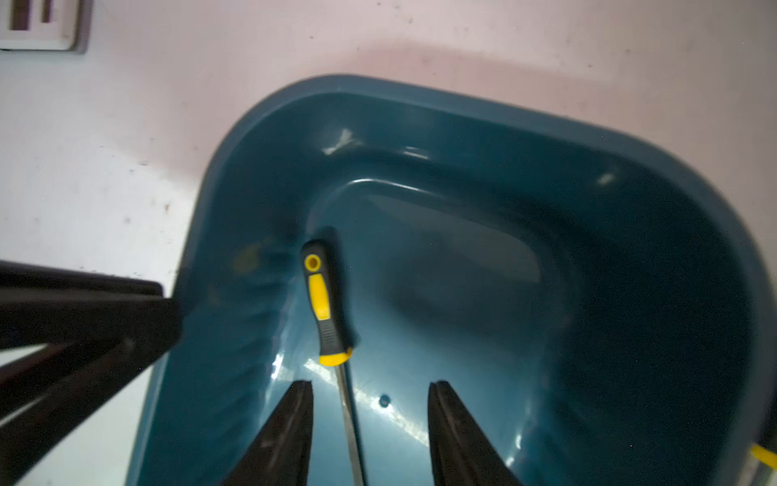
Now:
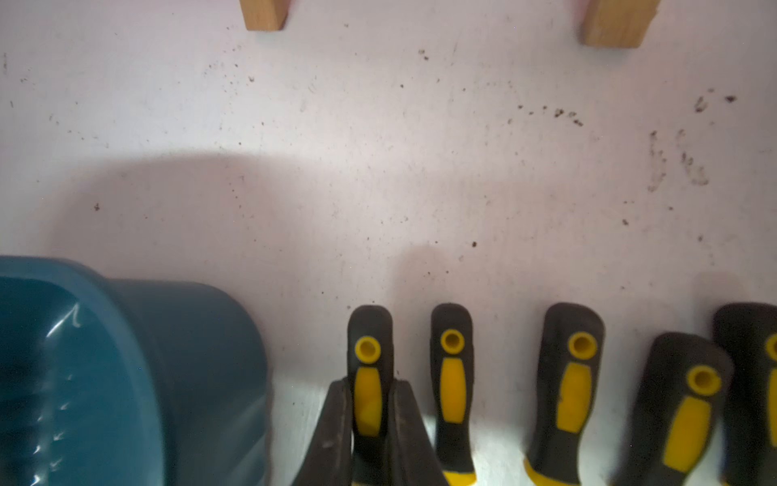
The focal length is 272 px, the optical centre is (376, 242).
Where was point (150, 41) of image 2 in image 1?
out of view
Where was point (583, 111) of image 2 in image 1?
out of view
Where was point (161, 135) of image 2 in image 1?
[482, 37]
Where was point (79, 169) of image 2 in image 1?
[366, 46]
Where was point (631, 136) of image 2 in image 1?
out of view
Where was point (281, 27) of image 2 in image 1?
out of view
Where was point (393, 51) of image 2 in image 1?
out of view
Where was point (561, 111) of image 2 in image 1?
out of view
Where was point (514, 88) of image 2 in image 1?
out of view
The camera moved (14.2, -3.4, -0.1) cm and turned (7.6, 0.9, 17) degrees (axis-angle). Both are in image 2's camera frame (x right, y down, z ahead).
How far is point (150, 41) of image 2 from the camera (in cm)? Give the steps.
Same point in image 1: out of view, so can't triangulate
Depth by eye ≈ 15.7 cm
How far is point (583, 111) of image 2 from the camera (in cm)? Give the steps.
Same point in image 1: out of view, so can't triangulate
Depth by eye ≈ 10.9 cm
